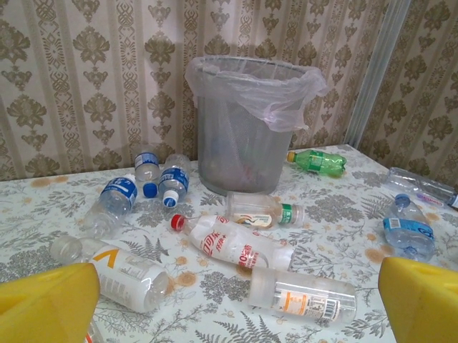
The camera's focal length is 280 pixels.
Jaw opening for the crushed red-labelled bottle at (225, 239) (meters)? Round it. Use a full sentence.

A gripper closing on the crushed red-labelled bottle at (225, 239) needs an opening of about 0.07 m.

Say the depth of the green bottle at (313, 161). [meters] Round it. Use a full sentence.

From the viewpoint of this photo, the green bottle at (313, 161) is 0.78 m away.

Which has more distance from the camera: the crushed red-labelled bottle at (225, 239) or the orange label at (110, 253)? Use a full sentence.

Checking the orange label at (110, 253) against the crushed red-labelled bottle at (225, 239), the farther from the camera turns out to be the crushed red-labelled bottle.

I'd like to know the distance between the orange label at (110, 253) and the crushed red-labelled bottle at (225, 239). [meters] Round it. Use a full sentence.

The 3D distance between the orange label at (110, 253) and the crushed red-labelled bottle at (225, 239) comes to 0.18 m.

